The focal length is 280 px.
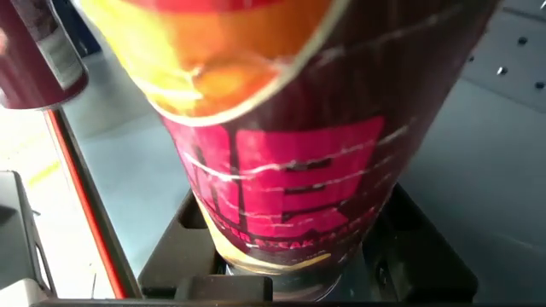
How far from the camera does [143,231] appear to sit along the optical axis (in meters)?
0.180

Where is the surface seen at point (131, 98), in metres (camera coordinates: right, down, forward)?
(-0.133, -0.052, 0.264)

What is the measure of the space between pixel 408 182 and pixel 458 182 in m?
0.031

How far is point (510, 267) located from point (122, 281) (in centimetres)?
21.5

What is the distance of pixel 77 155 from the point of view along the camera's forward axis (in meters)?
0.225

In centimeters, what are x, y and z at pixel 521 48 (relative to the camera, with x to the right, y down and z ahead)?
(17.7, -7.4, 19.6)

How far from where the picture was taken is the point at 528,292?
0.466ft

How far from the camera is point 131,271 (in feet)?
0.538

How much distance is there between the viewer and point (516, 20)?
0.624 feet

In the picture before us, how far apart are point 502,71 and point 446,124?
62 mm

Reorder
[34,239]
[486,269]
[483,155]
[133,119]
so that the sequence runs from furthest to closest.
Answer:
[34,239] → [133,119] → [483,155] → [486,269]

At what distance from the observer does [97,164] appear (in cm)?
21.9

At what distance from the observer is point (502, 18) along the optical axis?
196 mm

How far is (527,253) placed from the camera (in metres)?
0.152

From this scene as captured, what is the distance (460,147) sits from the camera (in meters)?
0.199

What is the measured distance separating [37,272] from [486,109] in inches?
18.42

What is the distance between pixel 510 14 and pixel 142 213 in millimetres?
287

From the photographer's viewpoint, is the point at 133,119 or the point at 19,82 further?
the point at 133,119

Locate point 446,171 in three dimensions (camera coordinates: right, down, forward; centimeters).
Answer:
(11.9, 1.3, 18.9)

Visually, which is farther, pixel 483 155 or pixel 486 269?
pixel 483 155

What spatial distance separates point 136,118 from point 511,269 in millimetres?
282

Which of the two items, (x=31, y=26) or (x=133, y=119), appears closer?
(x=31, y=26)

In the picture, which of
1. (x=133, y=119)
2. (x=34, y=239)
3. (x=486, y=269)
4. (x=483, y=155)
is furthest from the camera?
(x=34, y=239)
